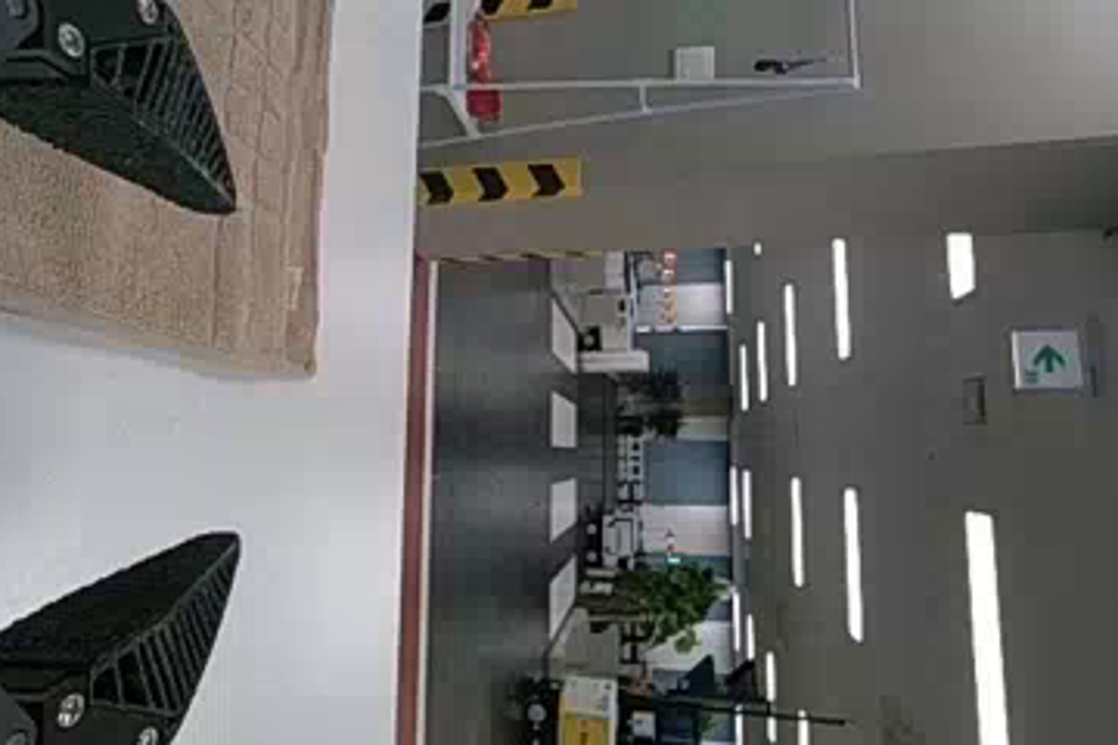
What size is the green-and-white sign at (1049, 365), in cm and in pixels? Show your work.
Physical span ≈ 23.3 cm
Opposite edges: (1049, 330), (1049, 389)
Apparent span = 389 − 330 = 59 px
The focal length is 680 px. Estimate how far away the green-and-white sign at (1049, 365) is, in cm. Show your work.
Depth = focal length × physical span ÷ apparent span = 680 × 23.3 ÷ 59 = 268.5 cm
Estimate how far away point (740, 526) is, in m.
9.542
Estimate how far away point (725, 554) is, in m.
9.502
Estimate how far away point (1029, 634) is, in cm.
310.3
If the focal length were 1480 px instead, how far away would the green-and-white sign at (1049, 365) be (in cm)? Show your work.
Depth = focal length × physical span ÷ apparent span = 1480 × 23.3 ÷ 59 = 584.5 cm
